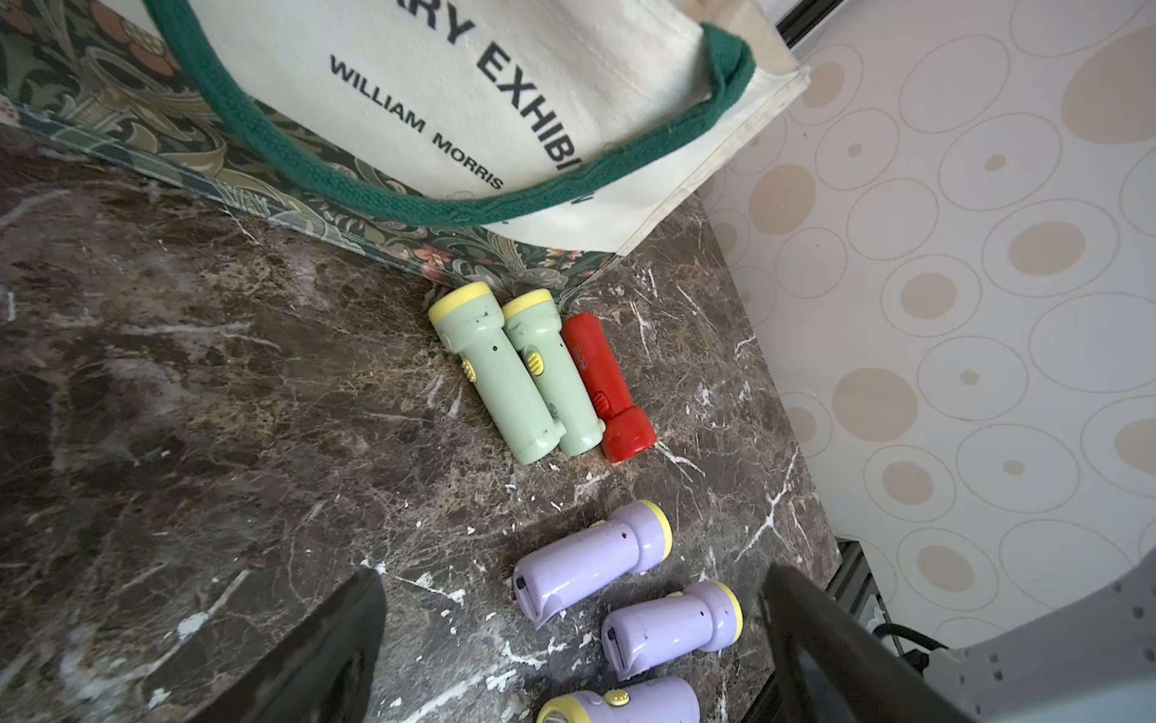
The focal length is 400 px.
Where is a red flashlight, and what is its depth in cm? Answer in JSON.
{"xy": [628, 438], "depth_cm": 32.6}
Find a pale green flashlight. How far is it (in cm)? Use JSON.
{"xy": [531, 312], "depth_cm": 30.1}
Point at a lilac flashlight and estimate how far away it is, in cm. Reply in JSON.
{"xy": [620, 546], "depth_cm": 28.2}
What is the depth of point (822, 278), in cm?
64.3
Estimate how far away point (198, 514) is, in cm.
18.3
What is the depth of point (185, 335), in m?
0.202
